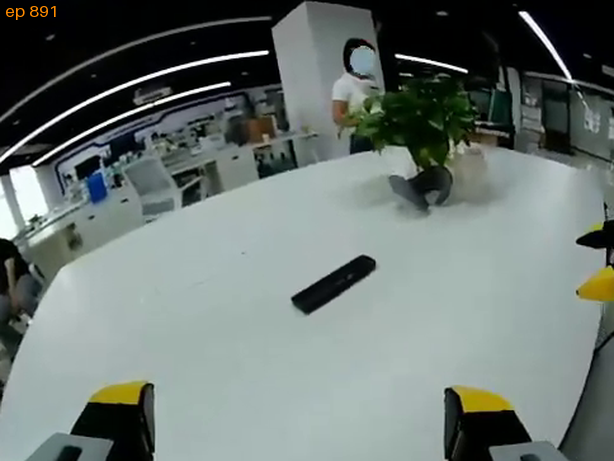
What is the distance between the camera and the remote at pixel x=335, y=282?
approx. 0.40m
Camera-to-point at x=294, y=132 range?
approx. 3.00m
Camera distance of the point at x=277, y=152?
approx. 3.43m
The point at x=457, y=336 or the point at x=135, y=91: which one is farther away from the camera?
the point at x=135, y=91
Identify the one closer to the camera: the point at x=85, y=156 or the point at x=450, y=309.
the point at x=450, y=309
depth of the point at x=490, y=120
approx. 1.30m
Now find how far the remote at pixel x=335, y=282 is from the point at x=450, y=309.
approx. 0.17m
